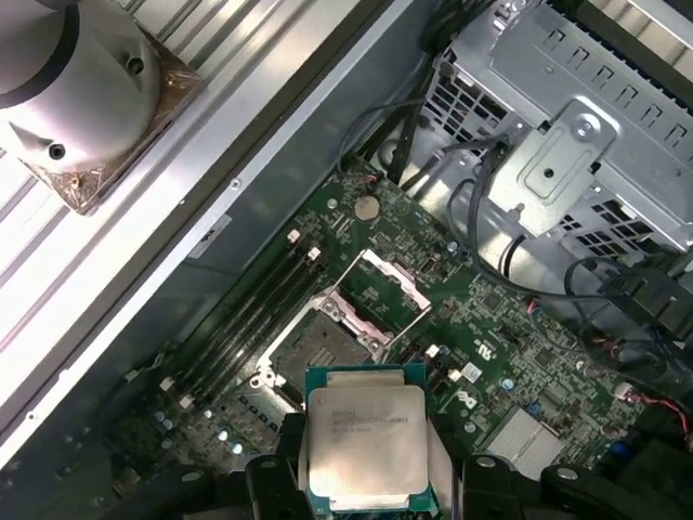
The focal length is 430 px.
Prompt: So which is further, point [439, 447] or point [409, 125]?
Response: point [409, 125]

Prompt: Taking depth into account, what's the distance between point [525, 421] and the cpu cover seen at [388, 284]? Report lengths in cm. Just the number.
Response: 14.6

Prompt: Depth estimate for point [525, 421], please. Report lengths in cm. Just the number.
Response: 32.2

